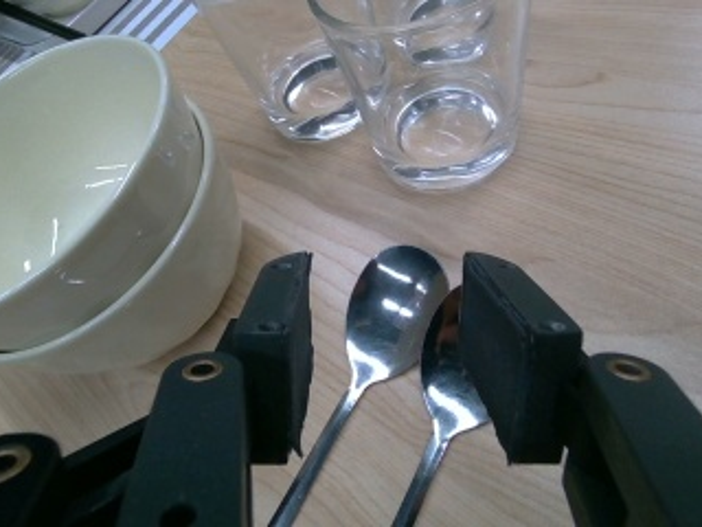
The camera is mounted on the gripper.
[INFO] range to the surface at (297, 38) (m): 0.230
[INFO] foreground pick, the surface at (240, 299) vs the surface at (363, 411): surface at (363, 411)
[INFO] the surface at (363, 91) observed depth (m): 0.170
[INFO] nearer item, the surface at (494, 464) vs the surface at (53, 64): surface at (494, 464)
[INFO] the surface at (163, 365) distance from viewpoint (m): 0.205
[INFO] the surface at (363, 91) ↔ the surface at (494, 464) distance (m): 0.133
